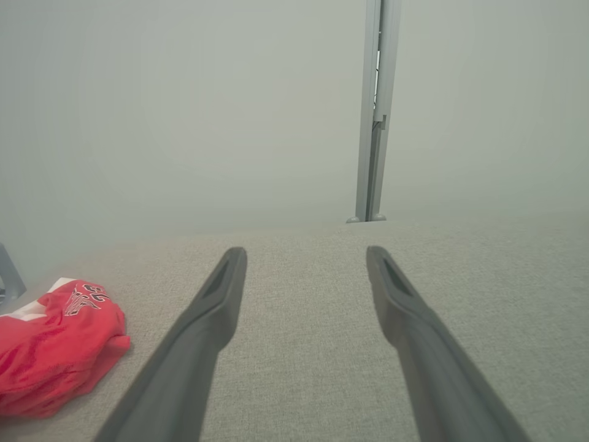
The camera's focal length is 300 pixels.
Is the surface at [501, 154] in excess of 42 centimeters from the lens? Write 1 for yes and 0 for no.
1

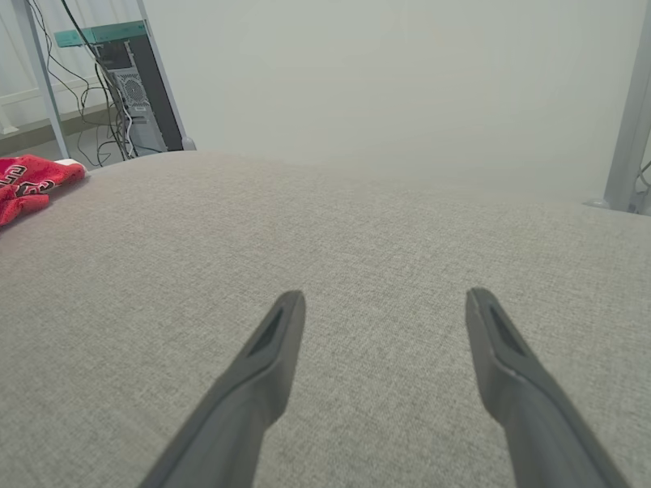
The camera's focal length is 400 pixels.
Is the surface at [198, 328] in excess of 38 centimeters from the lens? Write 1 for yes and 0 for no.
0

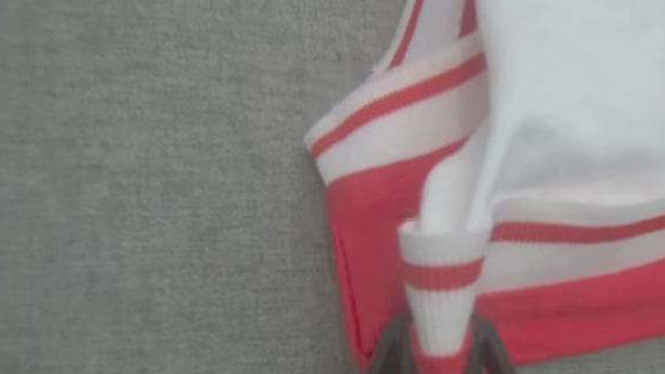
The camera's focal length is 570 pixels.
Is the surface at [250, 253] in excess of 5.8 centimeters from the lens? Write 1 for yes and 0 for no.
1

